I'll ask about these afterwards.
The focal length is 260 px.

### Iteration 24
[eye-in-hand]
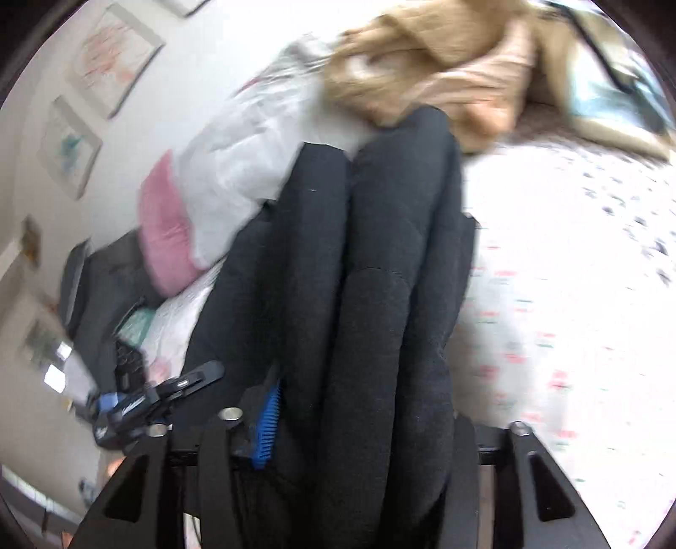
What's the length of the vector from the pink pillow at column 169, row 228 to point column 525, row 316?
133.9 centimetres.
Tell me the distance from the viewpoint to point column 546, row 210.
22.8 centimetres.
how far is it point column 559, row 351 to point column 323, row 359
18.6 centimetres.
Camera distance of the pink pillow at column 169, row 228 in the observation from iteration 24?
103.9 centimetres.
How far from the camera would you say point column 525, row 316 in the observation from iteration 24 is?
18.6 centimetres.

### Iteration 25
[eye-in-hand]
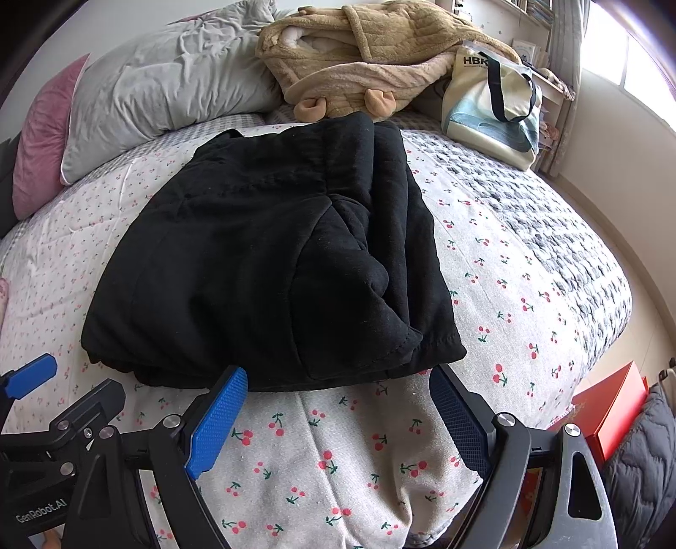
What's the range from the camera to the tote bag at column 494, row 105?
40.1 centimetres.
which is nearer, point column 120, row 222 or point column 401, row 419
Point column 401, row 419.
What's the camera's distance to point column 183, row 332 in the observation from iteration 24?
76.7 centimetres.
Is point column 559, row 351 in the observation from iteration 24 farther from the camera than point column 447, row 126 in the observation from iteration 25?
No.
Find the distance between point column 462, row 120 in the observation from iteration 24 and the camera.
31.9 centimetres.
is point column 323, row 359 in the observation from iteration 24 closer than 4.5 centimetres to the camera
No.
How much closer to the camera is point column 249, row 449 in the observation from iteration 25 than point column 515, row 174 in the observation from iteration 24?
12.8 centimetres.
